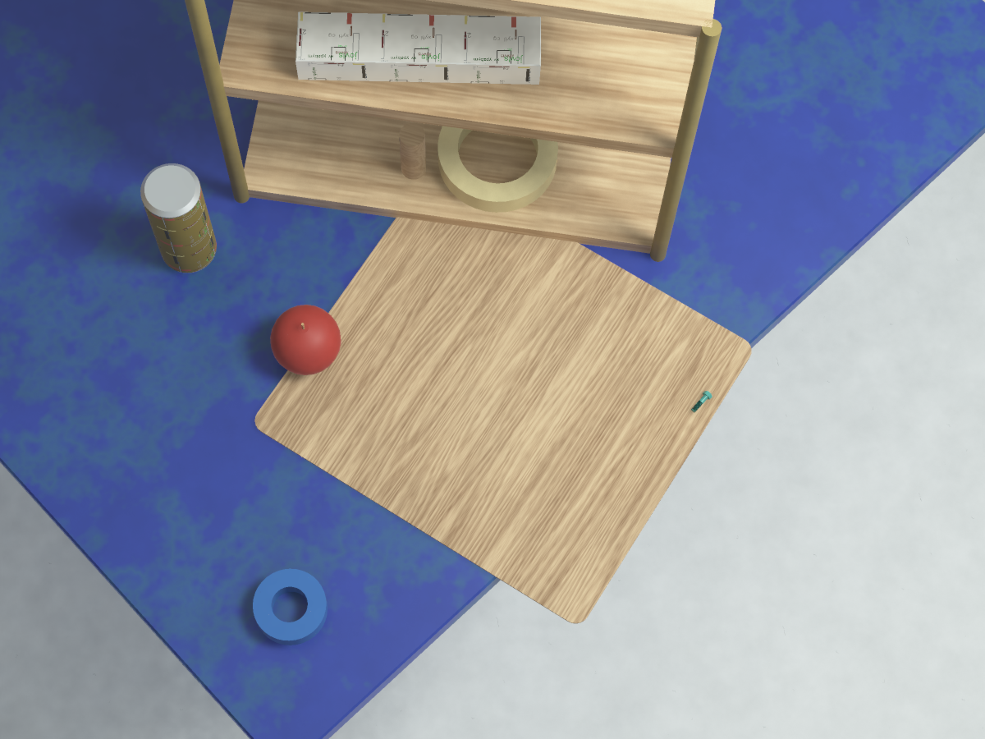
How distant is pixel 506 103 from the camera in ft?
5.547

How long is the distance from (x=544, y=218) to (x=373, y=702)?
80.6 cm

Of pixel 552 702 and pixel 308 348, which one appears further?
pixel 552 702

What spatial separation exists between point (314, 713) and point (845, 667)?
3.081 feet

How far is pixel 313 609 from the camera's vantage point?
174.5cm

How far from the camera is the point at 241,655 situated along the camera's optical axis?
1749 mm

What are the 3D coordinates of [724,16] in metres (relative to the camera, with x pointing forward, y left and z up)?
(1.977, -0.231, 0.352)

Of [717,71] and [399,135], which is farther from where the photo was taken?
[717,71]

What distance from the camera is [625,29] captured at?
1.717 metres

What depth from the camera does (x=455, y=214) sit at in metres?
1.880

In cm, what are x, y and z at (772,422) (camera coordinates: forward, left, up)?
(256.7, -36.2, -6.8)

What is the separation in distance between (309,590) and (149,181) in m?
0.388

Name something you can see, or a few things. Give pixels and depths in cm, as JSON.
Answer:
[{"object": "can", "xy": [179, 218], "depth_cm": 175.5}]

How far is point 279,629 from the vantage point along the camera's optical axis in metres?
1.739

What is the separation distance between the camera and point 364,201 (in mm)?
1883

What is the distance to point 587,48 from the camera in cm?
171.0

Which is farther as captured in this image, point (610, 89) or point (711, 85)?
point (711, 85)

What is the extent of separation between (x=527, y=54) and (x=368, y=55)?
13.3 cm
